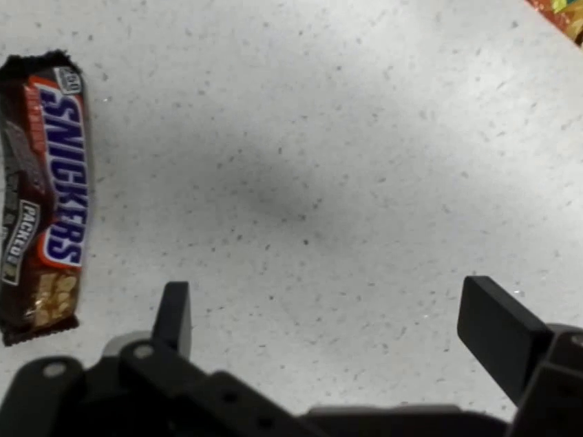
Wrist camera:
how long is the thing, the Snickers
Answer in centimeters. 12.0
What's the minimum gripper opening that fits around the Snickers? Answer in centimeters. 3.9
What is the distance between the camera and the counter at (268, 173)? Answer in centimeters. 21.9
